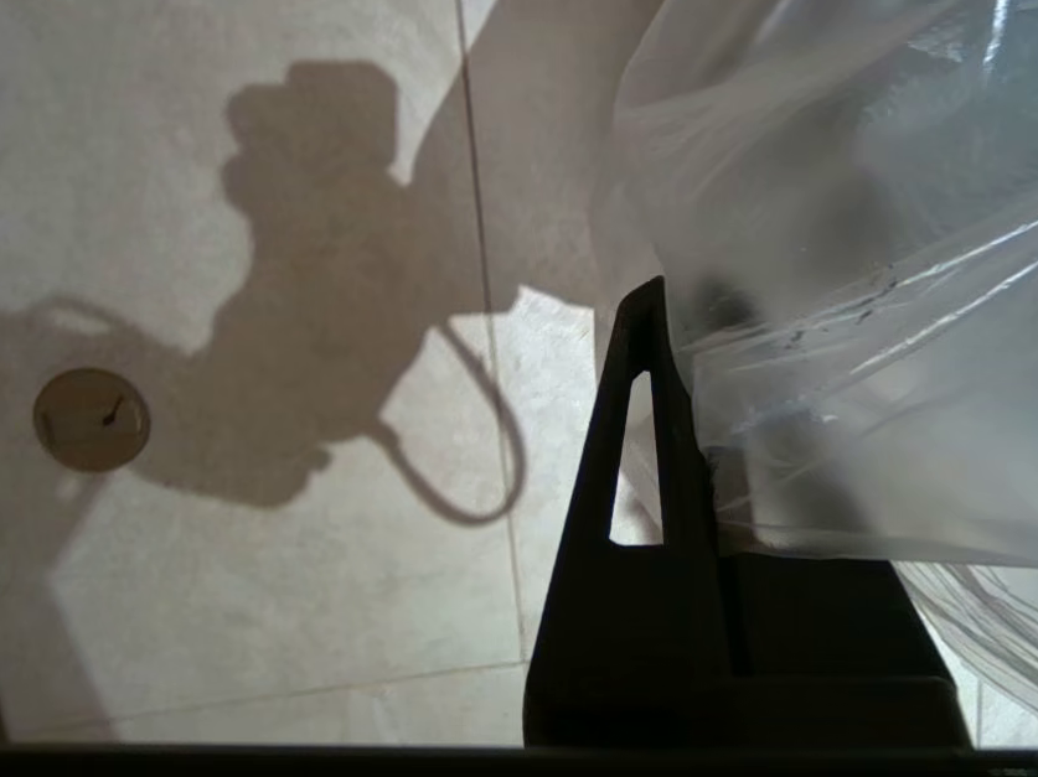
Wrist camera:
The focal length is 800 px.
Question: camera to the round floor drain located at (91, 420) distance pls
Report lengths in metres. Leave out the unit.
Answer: 0.445

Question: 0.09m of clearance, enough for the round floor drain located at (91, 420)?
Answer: Yes

